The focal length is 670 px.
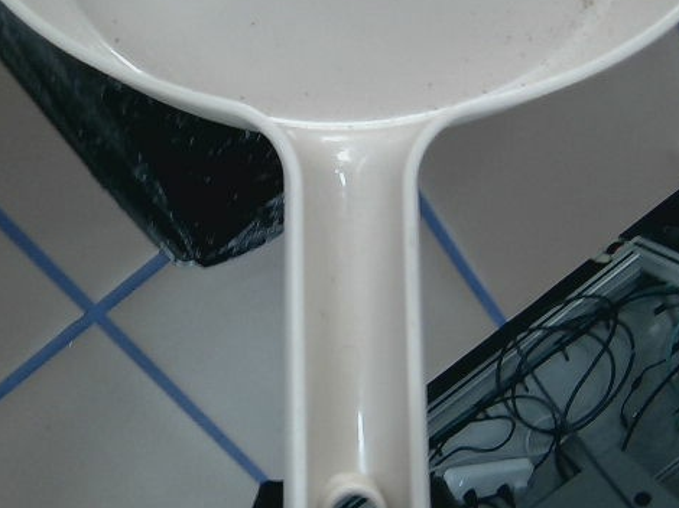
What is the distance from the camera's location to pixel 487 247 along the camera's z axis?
53.8 centimetres

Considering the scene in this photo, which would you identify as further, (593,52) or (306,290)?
(593,52)

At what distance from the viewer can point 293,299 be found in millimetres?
149

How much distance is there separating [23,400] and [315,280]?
40.9 cm

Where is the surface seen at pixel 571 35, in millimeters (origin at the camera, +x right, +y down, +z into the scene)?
(69, -65, 208)

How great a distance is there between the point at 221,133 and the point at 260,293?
0.22m

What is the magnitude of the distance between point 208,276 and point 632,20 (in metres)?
0.36

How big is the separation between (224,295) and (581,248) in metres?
0.29

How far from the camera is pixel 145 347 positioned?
1.616ft

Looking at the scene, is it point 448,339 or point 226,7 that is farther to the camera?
point 448,339

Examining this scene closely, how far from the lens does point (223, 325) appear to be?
0.51 meters

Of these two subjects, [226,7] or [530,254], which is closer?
[226,7]

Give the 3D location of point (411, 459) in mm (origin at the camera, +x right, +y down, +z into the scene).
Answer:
(15, 44, 141)

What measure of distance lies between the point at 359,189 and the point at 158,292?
35.1cm

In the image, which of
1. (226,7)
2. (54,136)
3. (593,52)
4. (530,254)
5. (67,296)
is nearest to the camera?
(593,52)

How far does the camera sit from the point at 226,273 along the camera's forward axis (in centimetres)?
49.3

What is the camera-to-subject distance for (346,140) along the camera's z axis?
166mm

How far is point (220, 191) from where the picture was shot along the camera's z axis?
1.022ft

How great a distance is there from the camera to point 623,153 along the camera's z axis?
1.789 ft

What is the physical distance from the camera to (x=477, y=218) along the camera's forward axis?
0.53 m

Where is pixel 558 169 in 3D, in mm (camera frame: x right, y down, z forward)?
(169, -65, 533)

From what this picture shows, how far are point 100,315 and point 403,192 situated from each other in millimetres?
377

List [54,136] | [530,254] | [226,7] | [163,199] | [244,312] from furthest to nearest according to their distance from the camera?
[530,254]
[244,312]
[54,136]
[163,199]
[226,7]
